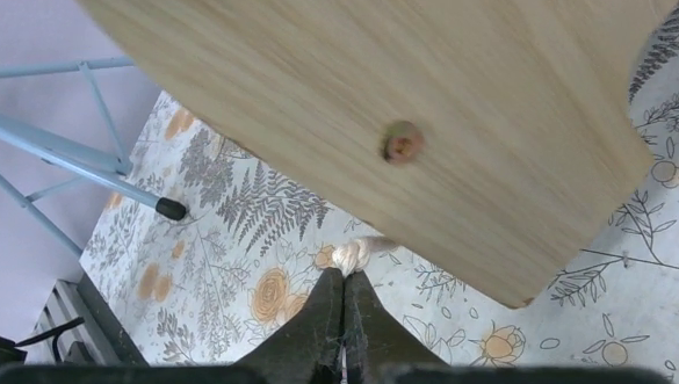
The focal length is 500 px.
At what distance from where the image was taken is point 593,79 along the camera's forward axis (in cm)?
14.6

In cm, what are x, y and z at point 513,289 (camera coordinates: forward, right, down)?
(17.8, 6.3, 3.5)

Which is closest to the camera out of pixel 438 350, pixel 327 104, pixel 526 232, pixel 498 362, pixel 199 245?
pixel 327 104

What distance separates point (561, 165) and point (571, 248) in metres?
0.041

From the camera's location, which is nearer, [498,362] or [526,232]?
[526,232]

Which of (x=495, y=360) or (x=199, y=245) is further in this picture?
(x=199, y=245)

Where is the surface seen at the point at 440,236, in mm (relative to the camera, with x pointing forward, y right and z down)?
(152, 31, 13)

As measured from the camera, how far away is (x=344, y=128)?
12.3 centimetres

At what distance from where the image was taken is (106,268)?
2.036ft

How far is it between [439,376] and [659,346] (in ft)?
0.615

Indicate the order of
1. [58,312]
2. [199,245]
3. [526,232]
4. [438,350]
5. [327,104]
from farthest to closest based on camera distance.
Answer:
[58,312]
[199,245]
[438,350]
[526,232]
[327,104]

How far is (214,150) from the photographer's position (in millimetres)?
525

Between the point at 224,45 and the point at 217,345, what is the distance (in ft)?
1.046

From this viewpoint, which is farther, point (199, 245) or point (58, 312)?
point (58, 312)

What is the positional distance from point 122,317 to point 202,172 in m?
0.177

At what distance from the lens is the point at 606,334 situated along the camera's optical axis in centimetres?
19.2

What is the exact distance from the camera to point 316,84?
115 mm

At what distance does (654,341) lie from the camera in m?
0.179

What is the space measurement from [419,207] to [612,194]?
0.082 meters

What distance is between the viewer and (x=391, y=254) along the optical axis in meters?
0.290

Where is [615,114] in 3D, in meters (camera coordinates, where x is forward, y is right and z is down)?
(0.157, 0.087, -0.024)

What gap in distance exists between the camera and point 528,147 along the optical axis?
0.149 meters

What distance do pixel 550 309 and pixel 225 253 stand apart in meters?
0.284
